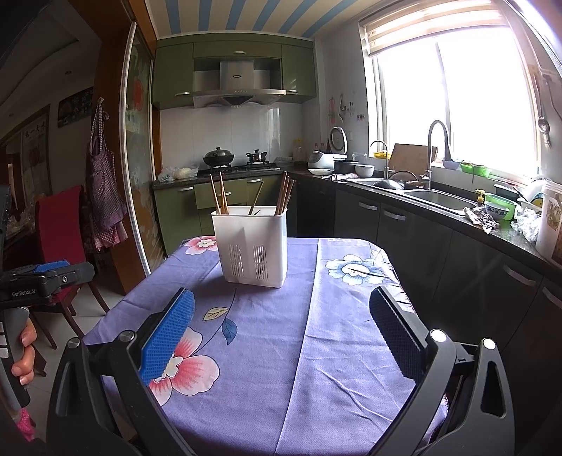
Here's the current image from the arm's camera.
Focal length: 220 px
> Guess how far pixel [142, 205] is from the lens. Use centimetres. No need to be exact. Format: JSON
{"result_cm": 148}
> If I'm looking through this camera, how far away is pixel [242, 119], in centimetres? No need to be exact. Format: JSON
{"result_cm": 230}
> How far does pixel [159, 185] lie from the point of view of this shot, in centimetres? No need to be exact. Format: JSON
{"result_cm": 176}
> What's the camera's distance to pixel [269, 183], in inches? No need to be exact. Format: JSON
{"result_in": 82}
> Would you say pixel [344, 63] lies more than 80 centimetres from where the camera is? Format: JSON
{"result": true}
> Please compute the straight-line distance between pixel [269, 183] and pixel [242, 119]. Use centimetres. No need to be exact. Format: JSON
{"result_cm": 96}
